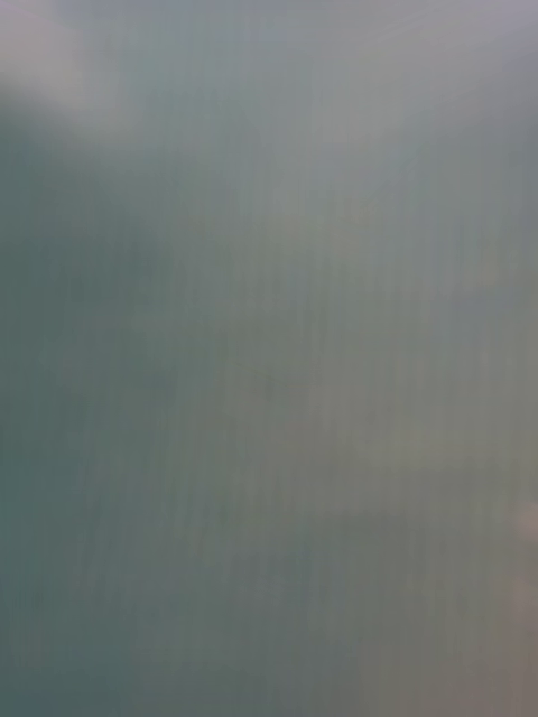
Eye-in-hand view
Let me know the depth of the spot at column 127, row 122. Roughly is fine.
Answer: ~35 cm
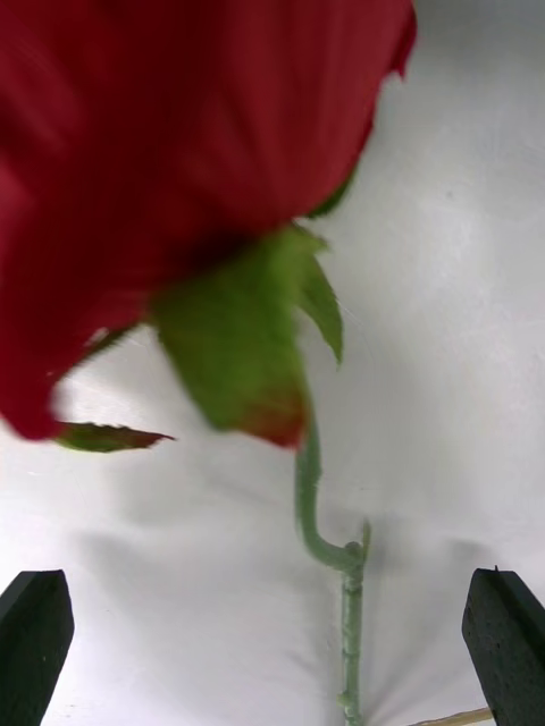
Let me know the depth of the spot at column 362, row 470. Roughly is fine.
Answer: ~11 cm
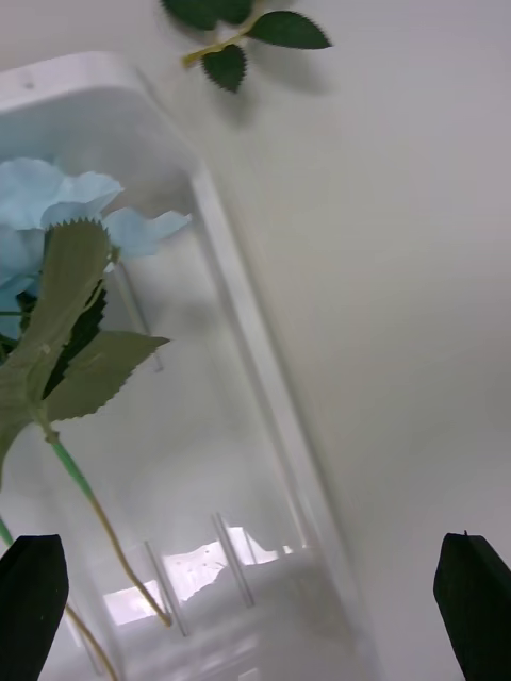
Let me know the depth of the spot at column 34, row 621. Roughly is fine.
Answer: ~8 cm
